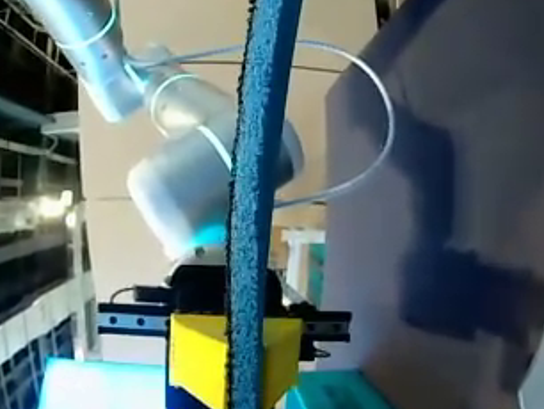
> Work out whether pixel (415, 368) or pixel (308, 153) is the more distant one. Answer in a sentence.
It's pixel (308, 153).
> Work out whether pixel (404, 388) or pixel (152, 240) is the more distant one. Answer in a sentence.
It's pixel (152, 240).
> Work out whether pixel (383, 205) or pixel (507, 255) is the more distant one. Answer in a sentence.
It's pixel (383, 205).
